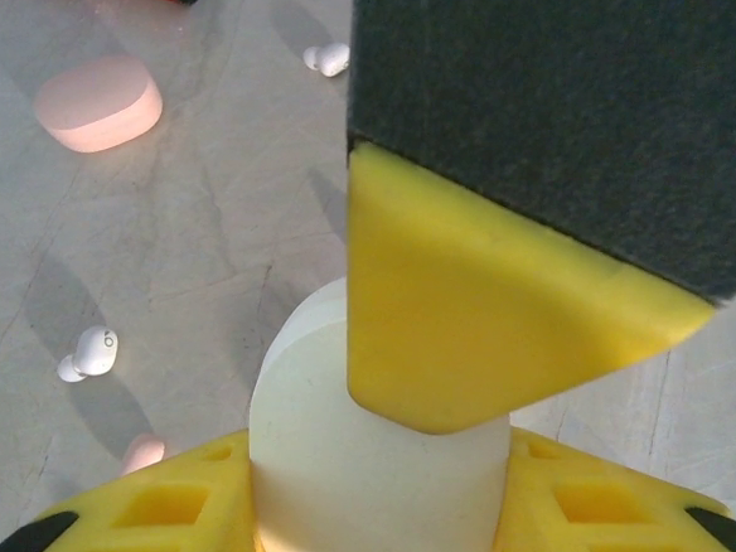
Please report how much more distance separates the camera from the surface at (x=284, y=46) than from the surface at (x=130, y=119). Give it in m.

0.039

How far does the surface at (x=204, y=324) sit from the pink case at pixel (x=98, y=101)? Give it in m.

0.126

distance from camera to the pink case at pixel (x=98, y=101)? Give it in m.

0.247

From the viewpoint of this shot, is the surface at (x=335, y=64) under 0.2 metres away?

no

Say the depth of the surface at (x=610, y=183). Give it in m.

0.038

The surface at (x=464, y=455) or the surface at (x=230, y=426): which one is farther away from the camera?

surface at (x=230, y=426)

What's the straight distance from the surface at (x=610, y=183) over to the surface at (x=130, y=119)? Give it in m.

0.265

